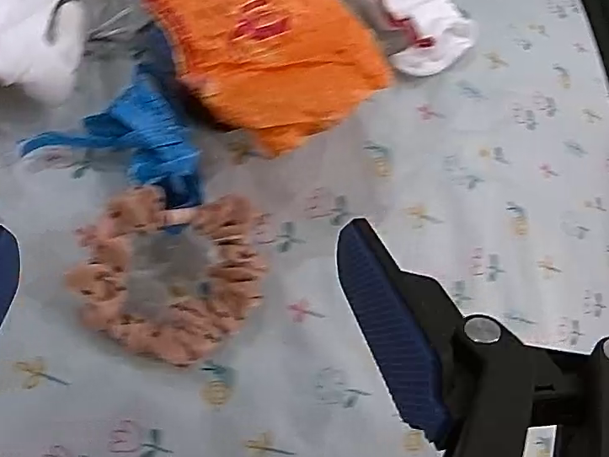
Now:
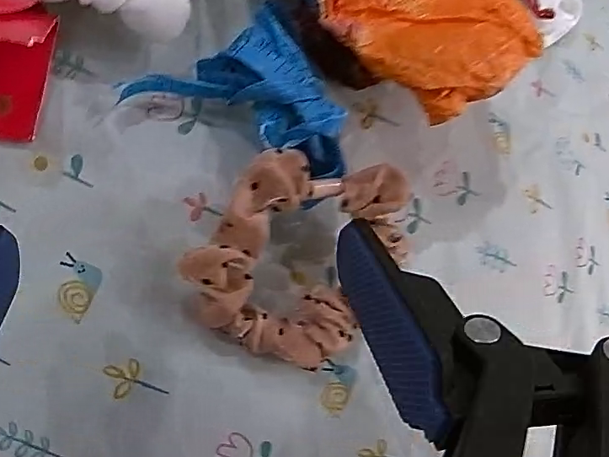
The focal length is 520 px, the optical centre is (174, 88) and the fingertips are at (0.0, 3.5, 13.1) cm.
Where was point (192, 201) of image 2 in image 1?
[83, 231]
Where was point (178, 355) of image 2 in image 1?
[73, 353]
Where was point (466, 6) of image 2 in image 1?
[315, 50]
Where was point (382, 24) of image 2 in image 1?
[234, 75]
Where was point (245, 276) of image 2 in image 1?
[118, 288]
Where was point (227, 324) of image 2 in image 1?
[107, 327]
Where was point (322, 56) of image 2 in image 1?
[190, 106]
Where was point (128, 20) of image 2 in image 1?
[26, 90]
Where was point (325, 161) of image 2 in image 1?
[184, 193]
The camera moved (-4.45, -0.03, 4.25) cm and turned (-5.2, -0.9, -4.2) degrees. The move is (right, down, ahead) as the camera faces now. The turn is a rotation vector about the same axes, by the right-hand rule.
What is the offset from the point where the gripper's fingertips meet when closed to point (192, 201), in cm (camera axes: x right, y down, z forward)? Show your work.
Same point in image 1: (83, 231)
Lens distortion: small
Without the rotation = (83, 231) rotated by (5.2, 0.9, 4.2) degrees = (85, 175)
Shift in x = 85 − 192 = -107 px
Pixels from centre = 85 − 174 = -89 px
Depth = (focal length × move right − pixels from centre × move ahead) / shift = (520 × (-4.45) − (-89) × 4.25) / (-107) = (-2314 − (-378.25)) / (-107) = -1935.75 / (-107) = 18.1 cm
Right of the camera = (x − centre x) × depth / focal length = (192 − 174) × 18.1 / 520 = 0.6 cm
Down from the camera = (y − centre y) × depth / focal length = (201 − 88) × 18.1 / 520 = 3.9 cm
From the fingertips = (right, down, depth) − fingertips = (0.6, 3.9, 18.1) − (0.0, 3.5, 13.1) = (0.6, 0.4, 5.0) cm
Between the fingers? no
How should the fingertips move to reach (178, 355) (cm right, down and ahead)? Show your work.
Same point in image 1: (73, 353)
Lens distortion: too large to triangulate
Depth by eye ≈ 15.2 cm
Right of the camera ≈ 0.1 cm
Down from the camera ≈ 8.6 cm
From the fingertips = (right, down, depth) − fingertips = (0.1, 8.6, 15.2) − (0.0, 3.5, 13.1) = (0.1, 5.1, 2.1) cm
Between the fingers? no
